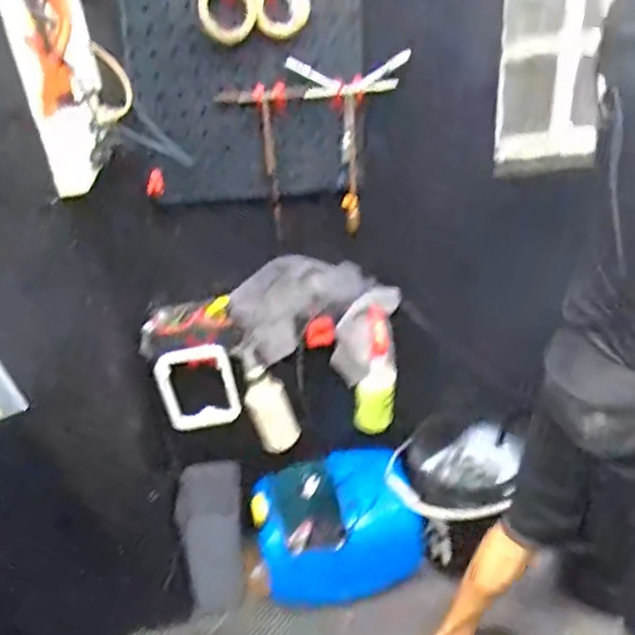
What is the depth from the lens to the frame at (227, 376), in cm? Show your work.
Edge pixels: (188, 347), (208, 427)
True size parallel to the image plane ≈ 19.6 cm
Size in pixels = √((208 - 188)² + (427 - 347)²) = 82 px
Focal length ≈ 630 px
Depth = focal length · true size / size in pixels = 630 · 19.6 / 82 = 150.6 cm
